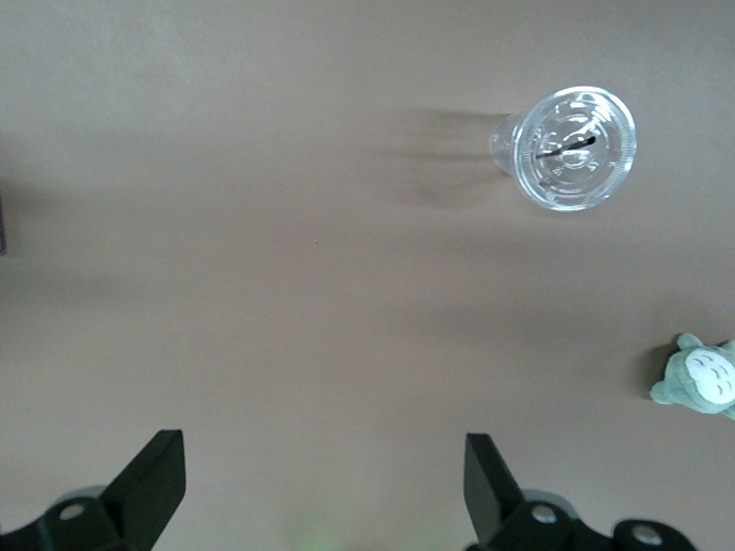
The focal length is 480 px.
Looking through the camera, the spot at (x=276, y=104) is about 49.4 centimetres away.
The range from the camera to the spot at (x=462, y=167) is 52.3 centimetres.
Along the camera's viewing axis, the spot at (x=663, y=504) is 67.4 centimetres out.
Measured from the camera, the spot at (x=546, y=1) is 47.8 centimetres away.
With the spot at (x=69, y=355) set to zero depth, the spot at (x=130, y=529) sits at -45.3 centimetres.
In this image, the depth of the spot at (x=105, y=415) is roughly 59.5 centimetres.
